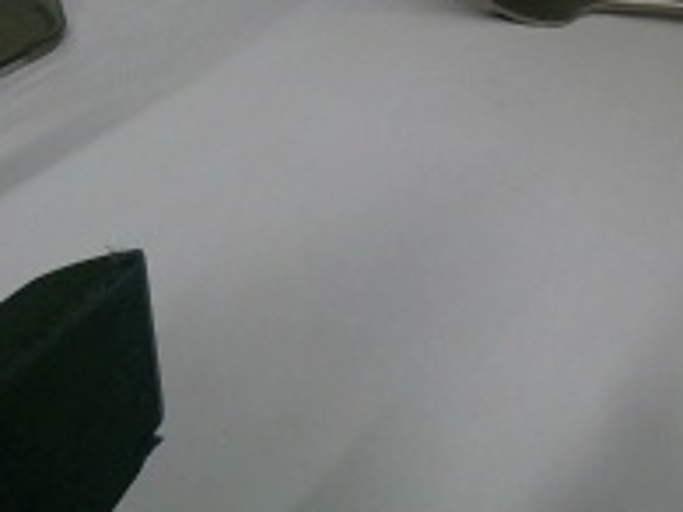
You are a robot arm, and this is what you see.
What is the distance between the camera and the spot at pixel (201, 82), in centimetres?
19.3 cm, roughly.

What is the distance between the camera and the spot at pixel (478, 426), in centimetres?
14.1 cm, roughly.

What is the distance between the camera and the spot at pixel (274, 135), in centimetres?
18.4 cm, roughly.

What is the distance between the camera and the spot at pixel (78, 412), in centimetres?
7.5 cm, roughly.

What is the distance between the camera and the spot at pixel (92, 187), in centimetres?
17.4 cm, roughly.

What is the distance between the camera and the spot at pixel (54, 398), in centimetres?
7.2 cm, roughly.

